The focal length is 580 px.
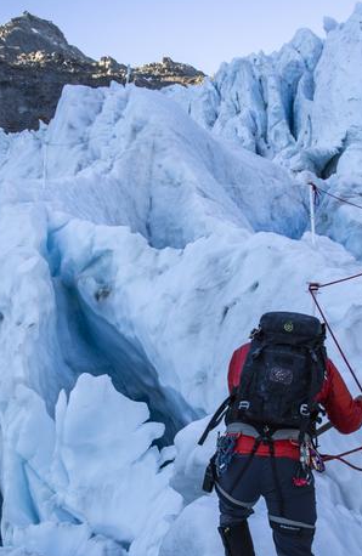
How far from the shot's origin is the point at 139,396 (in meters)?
8.34

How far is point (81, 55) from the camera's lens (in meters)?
61.8

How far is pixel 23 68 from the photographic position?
44.9 meters

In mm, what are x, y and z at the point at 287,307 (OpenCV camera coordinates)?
(1083, 313, 5885)

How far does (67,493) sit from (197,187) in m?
5.85

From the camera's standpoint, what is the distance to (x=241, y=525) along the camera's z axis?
6.79 ft

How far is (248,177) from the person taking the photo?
12.9m

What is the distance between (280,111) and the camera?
87.8 ft

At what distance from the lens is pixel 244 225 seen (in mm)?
10544

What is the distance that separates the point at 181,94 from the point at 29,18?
109ft

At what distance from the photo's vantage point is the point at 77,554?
4.95 metres

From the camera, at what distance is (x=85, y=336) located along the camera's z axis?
8768 millimetres

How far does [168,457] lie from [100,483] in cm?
70

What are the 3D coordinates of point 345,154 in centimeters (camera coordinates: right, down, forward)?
(463, -336, 1673)

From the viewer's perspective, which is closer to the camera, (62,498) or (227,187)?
(62,498)

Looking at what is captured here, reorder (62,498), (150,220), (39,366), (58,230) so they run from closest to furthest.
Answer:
1. (62,498)
2. (39,366)
3. (58,230)
4. (150,220)

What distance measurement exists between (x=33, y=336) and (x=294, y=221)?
25.4 ft

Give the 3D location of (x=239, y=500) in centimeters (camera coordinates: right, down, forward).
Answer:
(21, 82, 204)

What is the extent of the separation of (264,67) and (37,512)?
26043 mm

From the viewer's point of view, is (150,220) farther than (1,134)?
No

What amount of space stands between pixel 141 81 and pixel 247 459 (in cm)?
4584

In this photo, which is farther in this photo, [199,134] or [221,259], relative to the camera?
[199,134]

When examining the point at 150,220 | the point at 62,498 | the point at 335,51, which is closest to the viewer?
the point at 62,498
